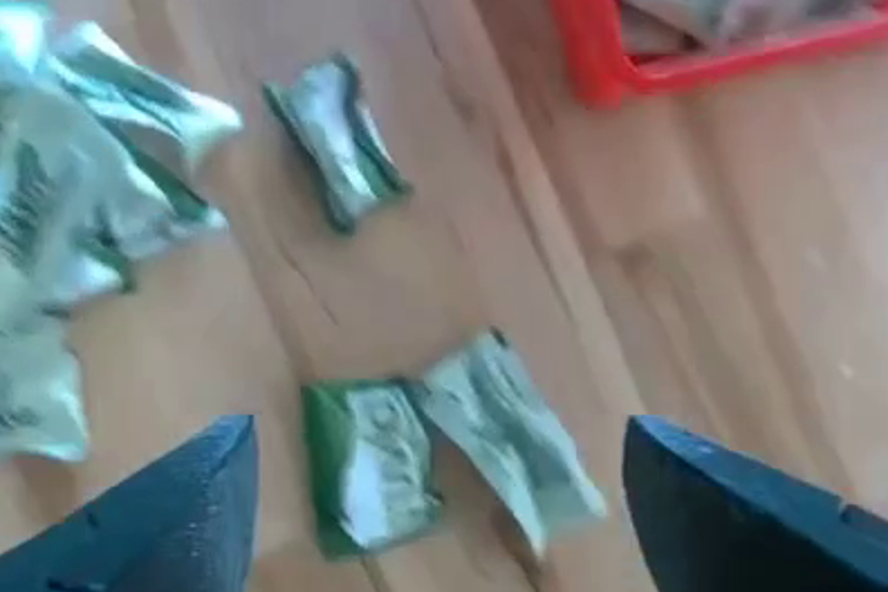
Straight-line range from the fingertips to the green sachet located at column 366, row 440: 101 mm.
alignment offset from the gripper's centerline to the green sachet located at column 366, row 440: Left by 15 mm and down by 50 mm.
